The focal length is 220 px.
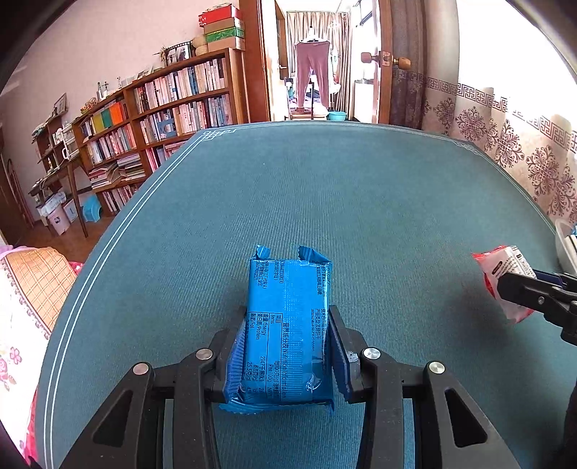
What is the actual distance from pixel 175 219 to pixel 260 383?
0.205 metres

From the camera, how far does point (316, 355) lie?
9.5 centimetres

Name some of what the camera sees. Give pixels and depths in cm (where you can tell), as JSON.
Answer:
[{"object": "blue snack packet", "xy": [287, 325], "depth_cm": 10.2}, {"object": "patterned cover", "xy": [32, 289]}, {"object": "teal table", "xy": [325, 188], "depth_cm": 24.8}]

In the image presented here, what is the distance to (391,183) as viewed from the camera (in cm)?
25.5

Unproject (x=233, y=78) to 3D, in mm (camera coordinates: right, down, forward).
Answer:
(-317, -977, 920)

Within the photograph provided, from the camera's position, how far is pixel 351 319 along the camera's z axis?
13.9 centimetres

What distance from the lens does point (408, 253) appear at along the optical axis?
17.4cm

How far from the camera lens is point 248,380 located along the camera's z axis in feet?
0.287

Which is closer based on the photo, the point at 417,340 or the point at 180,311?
the point at 417,340

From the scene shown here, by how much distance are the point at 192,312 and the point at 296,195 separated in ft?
0.531

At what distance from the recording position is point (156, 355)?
0.123 m

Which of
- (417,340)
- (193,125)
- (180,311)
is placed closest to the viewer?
(417,340)

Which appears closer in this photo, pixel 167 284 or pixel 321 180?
pixel 167 284

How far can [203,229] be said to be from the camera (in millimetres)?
210

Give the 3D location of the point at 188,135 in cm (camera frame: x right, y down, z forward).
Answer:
(-66.8, -77.8, 119.4)

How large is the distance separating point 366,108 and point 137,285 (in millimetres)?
3982

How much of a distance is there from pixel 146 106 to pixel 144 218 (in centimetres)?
151.3

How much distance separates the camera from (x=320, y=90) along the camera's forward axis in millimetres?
2137
